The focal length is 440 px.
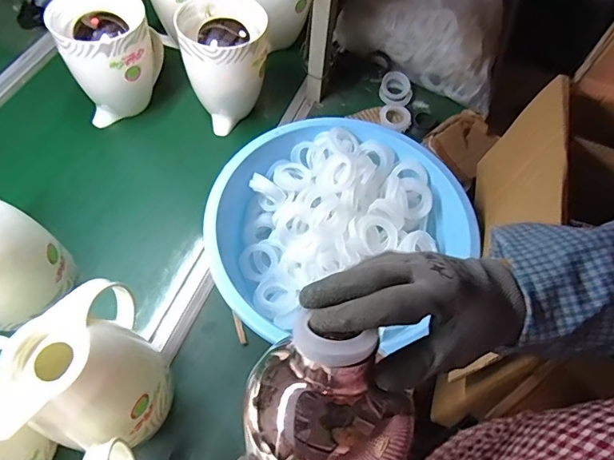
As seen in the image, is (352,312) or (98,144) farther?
(98,144)

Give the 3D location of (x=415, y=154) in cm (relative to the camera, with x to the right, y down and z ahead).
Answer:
(16.7, -11.6, 68.5)

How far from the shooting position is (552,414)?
331mm

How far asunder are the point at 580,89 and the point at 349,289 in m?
0.539

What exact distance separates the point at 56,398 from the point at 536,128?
0.682 metres

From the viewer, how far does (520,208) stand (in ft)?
2.227

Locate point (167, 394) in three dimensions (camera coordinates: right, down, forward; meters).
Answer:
(-0.188, 0.223, 0.599)

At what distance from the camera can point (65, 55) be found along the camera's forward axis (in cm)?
71.5

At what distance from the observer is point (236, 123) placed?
0.865m

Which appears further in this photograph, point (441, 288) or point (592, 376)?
point (592, 376)

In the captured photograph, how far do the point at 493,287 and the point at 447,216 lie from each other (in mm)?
392

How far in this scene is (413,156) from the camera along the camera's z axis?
0.685 metres

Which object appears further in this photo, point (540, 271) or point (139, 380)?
point (139, 380)

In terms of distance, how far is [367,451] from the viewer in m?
0.306

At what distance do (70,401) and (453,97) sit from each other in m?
0.850

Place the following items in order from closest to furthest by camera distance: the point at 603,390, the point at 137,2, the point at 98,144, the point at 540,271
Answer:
the point at 540,271
the point at 603,390
the point at 137,2
the point at 98,144

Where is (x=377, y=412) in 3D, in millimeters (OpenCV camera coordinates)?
(51, 132, 322)

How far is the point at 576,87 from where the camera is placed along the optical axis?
0.623 meters

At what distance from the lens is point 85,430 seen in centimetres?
49.3

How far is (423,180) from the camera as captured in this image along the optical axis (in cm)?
68.2

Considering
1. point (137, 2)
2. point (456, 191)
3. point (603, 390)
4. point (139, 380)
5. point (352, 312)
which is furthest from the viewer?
point (137, 2)

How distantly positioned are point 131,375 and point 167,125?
52.5cm

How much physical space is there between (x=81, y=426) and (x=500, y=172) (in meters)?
0.656
